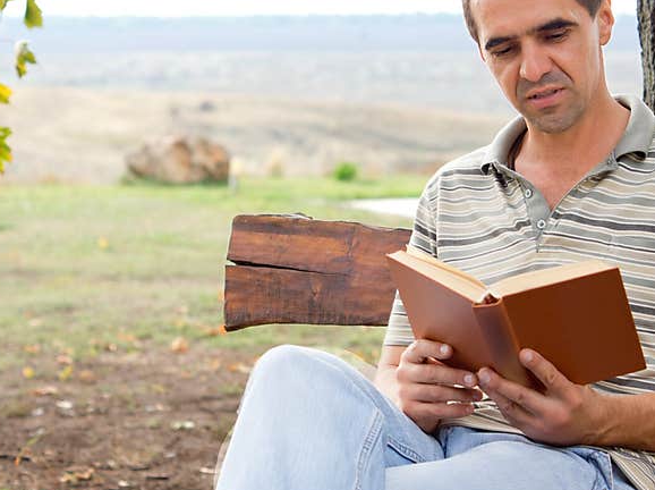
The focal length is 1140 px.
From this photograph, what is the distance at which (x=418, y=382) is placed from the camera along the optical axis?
225cm

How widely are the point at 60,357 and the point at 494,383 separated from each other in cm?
472

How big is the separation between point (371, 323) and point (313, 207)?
816 centimetres

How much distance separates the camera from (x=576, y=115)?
7.81 feet

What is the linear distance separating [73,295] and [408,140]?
2022cm

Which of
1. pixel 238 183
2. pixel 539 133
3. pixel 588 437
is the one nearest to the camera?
pixel 588 437

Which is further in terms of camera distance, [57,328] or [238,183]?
[238,183]

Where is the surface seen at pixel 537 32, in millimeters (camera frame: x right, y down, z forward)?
(421, -425, 2311)

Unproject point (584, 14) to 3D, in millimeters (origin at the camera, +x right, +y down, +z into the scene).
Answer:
(518, -466, 2333)

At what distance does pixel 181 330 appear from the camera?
6.93 meters

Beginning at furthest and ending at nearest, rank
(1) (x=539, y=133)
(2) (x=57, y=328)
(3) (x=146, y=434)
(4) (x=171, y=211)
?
(4) (x=171, y=211) → (2) (x=57, y=328) → (3) (x=146, y=434) → (1) (x=539, y=133)

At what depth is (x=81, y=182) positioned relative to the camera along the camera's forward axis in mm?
14371

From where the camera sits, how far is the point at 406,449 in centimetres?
222

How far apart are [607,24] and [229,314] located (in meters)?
1.15

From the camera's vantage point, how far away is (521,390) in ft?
6.64

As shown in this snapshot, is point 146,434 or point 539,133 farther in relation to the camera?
point 146,434

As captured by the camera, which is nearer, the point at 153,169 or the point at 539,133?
the point at 539,133

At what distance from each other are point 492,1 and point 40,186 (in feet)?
38.9

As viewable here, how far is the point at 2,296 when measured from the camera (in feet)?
26.0

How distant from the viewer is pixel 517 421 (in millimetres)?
2096

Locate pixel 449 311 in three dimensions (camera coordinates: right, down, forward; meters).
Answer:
(0.21, 0.12, 2.01)

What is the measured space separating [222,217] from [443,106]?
34522mm

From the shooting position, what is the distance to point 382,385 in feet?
8.14
